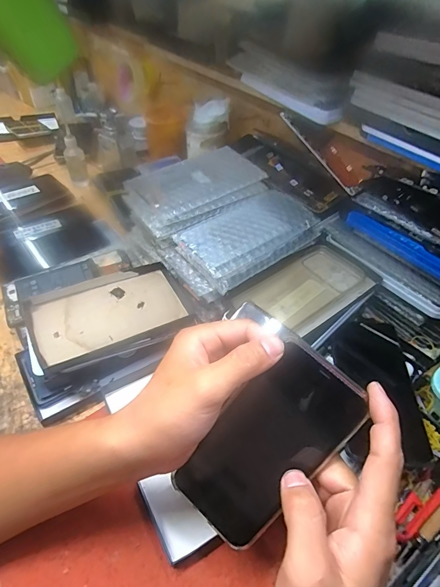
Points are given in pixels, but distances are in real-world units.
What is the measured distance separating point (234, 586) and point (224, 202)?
38.8 centimetres

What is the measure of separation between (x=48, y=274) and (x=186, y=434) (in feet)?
1.111

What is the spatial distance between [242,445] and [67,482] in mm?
123

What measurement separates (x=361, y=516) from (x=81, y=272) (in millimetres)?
409

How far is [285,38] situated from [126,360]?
42.4cm

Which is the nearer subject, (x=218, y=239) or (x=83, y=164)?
(x=218, y=239)

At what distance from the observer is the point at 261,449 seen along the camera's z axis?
253 millimetres

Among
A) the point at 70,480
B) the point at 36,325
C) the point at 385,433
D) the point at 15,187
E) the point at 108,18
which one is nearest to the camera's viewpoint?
the point at 385,433

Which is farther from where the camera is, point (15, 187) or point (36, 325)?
point (15, 187)

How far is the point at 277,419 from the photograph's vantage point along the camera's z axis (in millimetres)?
252

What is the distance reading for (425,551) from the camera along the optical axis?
11.50 inches

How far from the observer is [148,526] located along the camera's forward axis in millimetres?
301

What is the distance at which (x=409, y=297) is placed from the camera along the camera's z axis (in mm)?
416

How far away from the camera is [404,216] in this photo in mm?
386

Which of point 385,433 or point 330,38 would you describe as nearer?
point 385,433

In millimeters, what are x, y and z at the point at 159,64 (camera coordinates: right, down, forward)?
(-113, -428, 665)

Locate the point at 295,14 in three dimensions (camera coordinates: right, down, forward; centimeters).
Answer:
(8.6, -32.1, 40.7)

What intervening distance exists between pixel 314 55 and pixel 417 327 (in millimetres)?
367

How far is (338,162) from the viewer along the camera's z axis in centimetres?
51.4

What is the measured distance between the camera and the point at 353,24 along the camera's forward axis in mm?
424

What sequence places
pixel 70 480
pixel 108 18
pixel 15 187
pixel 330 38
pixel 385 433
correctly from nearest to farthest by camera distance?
pixel 385 433
pixel 70 480
pixel 330 38
pixel 15 187
pixel 108 18

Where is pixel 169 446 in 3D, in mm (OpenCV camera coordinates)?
(-32, 97, 226)

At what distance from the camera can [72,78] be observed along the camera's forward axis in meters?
0.877
